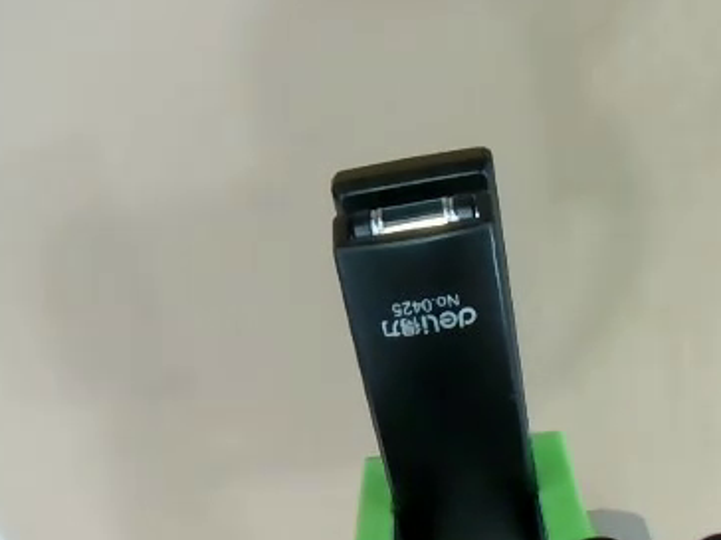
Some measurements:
Prompt: Pixel (565, 40) is less than 100 mm from camera, true?
Response: No.

Prompt: does the camera sit more than 100 mm from pixel (119, 78)
Response: Yes.

Prompt: I'm trying to figure out if pixel (183, 139) or pixel (464, 453) is closer to the camera. Which?
Response: pixel (464, 453)

Prompt: Estimate how far from the lens pixel (246, 507) is. Give it in mm.
Response: 348

Prompt: I want to know how far pixel (448, 190) is from the camera. Give it in mm.
Response: 117

Prompt: how far away is pixel (98, 28) from the camera in this shot
Give it in mm.
Response: 248

Prompt: Next, the distance between pixel (98, 28) and pixel (183, 139). Give it in mm.
Response: 54

